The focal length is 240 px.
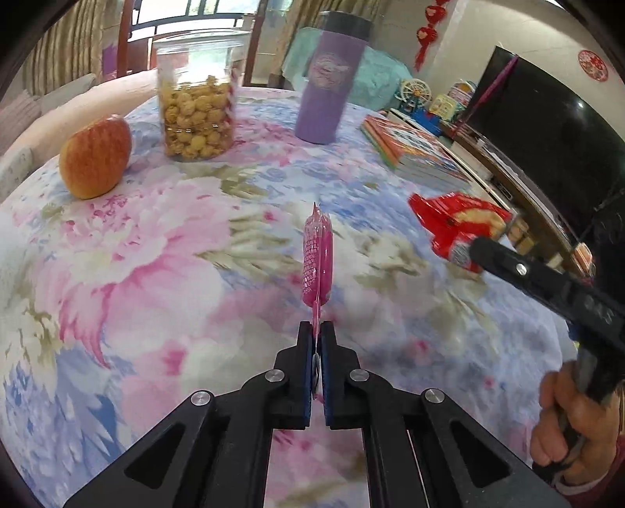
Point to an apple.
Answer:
(95, 156)

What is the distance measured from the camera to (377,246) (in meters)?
0.209

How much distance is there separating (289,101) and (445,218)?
1.473 ft

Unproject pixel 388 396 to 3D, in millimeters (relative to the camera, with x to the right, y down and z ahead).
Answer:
(23, 42, 68)

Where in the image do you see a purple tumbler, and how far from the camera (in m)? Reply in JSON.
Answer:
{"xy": [330, 78], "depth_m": 0.234}

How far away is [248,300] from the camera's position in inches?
5.92

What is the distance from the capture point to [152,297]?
13.3 centimetres

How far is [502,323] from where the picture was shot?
0.194 metres

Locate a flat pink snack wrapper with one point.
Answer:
(317,256)

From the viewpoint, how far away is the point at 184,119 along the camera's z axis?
0.192 metres

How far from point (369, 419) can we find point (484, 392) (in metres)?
0.163

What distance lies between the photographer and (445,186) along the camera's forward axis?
0.331 meters

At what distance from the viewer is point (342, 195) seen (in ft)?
0.821

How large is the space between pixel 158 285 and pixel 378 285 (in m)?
0.160

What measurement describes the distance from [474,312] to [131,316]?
0.922 feet

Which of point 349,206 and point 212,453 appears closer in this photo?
point 212,453

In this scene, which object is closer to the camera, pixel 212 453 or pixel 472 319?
pixel 212 453

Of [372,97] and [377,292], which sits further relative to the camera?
[372,97]

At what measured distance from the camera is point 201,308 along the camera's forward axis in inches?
5.48

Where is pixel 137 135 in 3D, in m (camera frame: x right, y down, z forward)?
(-0.252, -0.186, 0.234)

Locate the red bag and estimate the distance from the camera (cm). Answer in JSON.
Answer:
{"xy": [457, 226], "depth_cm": 13.4}

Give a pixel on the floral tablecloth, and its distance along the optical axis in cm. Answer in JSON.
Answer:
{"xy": [156, 254], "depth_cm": 15.1}
